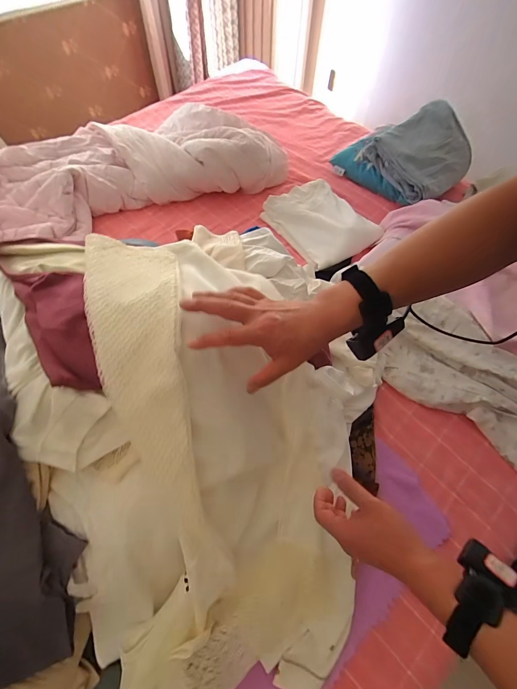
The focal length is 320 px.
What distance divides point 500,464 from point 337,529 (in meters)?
0.53

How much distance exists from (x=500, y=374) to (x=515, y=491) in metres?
0.25

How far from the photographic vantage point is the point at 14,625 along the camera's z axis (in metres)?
0.36

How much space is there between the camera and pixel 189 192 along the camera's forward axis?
43.38 inches

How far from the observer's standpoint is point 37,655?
37.9 cm

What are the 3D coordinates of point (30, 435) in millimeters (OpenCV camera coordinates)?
(-252, 101, 352)

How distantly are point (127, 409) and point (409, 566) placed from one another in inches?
13.94

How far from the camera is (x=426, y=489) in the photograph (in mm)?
670

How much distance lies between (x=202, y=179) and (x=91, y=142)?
0.42m

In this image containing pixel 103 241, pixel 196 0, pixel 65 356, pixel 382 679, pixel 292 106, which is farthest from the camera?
pixel 196 0

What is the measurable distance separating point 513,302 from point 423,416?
0.34m

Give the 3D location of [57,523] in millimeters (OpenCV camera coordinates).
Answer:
(-236, 210, 375)

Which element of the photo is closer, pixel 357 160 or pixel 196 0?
pixel 357 160

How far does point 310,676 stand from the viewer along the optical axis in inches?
20.21

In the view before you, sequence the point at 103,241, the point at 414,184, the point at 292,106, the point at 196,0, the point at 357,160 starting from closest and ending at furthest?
the point at 103,241 → the point at 414,184 → the point at 357,160 → the point at 292,106 → the point at 196,0

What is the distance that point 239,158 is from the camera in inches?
40.05

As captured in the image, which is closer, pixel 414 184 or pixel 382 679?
pixel 382 679

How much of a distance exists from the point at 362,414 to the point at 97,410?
53.6 centimetres

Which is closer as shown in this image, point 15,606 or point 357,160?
point 15,606

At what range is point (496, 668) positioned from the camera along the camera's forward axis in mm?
278

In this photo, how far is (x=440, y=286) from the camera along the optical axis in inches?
14.61

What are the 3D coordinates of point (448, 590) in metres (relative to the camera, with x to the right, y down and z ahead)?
(0.191, 0.247, 0.320)

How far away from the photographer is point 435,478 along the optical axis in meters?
0.68
